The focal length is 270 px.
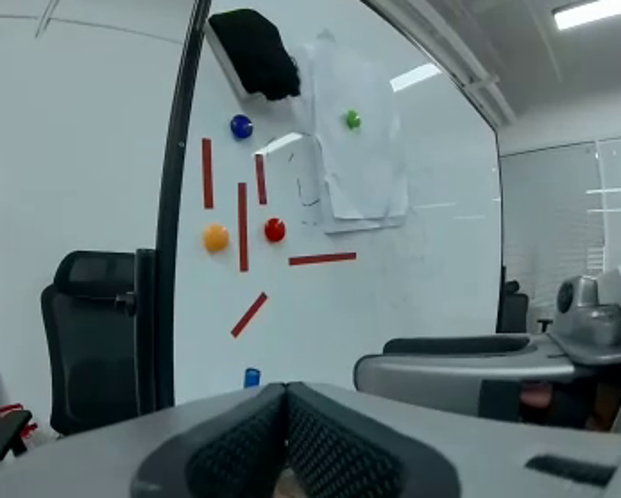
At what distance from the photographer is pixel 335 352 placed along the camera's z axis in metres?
0.406

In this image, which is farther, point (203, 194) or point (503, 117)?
point (503, 117)

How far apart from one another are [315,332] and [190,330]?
0.181 m

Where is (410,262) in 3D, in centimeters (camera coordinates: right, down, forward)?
(20.3, 2.7, 53.6)

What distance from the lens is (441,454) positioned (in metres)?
0.053

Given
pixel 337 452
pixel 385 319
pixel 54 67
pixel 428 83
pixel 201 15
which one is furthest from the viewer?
pixel 54 67

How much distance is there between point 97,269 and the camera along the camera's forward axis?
75.5 centimetres

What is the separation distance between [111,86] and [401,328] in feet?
4.508

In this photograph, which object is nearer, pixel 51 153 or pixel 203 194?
pixel 203 194

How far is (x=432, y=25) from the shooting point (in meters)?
1.478

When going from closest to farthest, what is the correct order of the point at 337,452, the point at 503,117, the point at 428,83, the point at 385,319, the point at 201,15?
1. the point at 337,452
2. the point at 201,15
3. the point at 385,319
4. the point at 428,83
5. the point at 503,117

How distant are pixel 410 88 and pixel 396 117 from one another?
0.151m

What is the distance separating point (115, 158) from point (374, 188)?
103.4 centimetres

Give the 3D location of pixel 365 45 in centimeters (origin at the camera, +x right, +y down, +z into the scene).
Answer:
(11.9, -40.4, 46.7)

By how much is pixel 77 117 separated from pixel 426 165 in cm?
125.8

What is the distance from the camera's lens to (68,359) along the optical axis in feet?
2.205

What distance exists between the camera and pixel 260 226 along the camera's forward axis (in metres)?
0.324

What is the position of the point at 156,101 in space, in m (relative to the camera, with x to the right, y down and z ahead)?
(-0.666, -0.665, 0.995)

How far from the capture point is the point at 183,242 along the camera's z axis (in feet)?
0.874

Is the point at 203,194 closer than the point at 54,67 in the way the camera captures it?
Yes

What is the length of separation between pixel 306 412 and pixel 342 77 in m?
0.479

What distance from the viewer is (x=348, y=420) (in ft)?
0.248

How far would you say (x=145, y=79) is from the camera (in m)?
0.958
